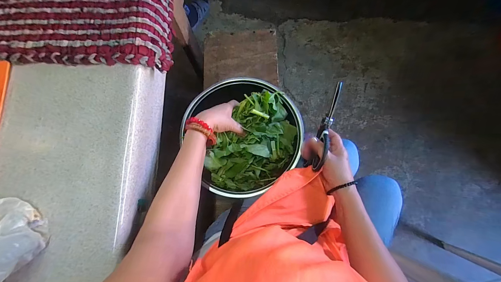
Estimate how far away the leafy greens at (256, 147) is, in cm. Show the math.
Edge pixels: (252, 92), (251, 190)
Actual size ≈ 23.4 cm
Size in pixels = √((252 − 251)² + (190 − 92)²) = 98 px
Focal length ≈ 210 px
Depth = focal length × actual size / size in pixels = 210 × 23.4 / 98 = 50.1 cm
